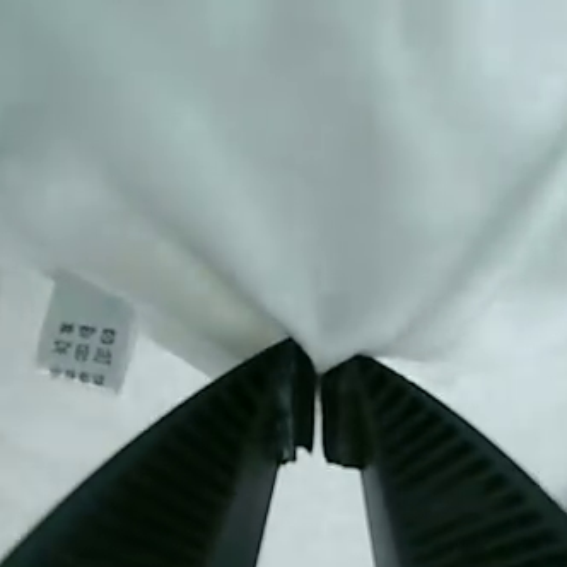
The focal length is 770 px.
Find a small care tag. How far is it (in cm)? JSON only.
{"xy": [87, 333], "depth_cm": 17.7}
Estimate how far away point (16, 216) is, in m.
0.159
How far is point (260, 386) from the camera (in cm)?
12.0
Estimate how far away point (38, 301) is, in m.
0.175
